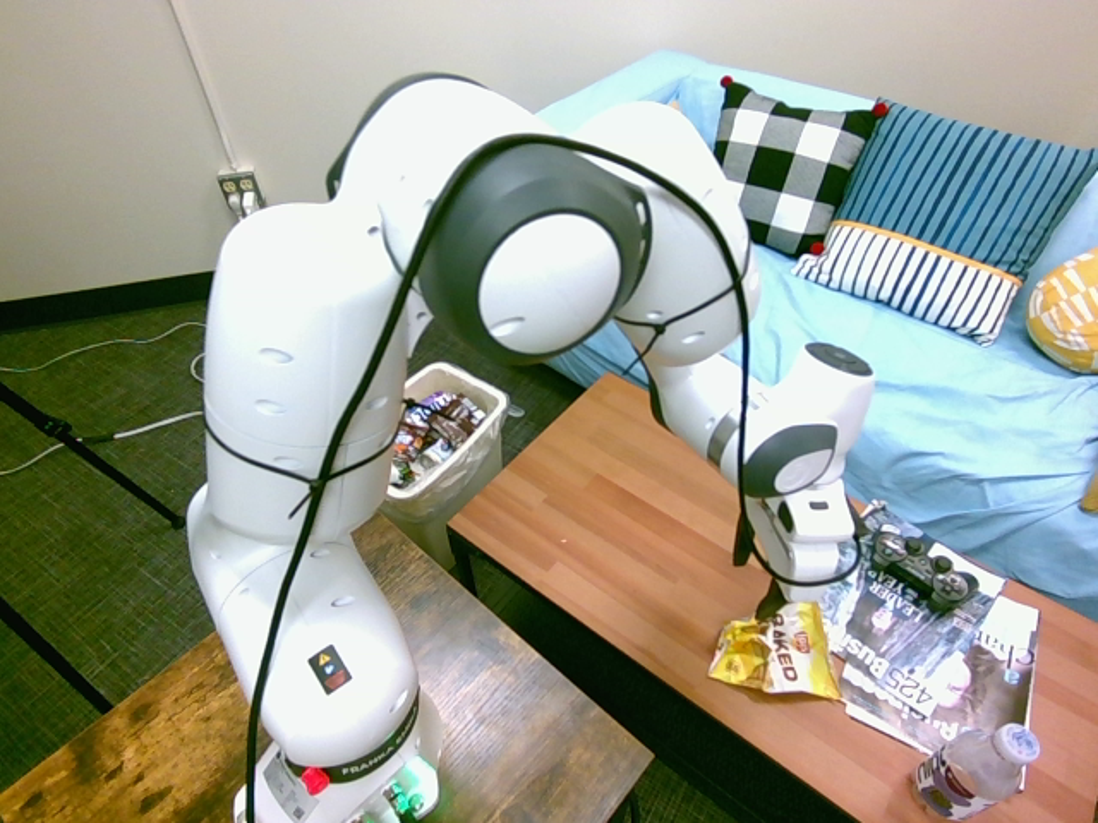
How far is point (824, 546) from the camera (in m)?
0.676
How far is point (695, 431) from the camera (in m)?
0.646
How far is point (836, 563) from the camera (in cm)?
68.0
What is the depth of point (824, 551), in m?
0.675
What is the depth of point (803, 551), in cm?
67.3
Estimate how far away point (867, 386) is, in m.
0.634
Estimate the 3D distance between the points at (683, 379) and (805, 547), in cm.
20.9
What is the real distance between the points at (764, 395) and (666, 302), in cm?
22.5
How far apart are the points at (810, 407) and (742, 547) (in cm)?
30.2
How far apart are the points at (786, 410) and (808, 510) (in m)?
0.130
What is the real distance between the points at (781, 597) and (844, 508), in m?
0.150
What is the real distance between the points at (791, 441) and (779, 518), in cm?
14.2
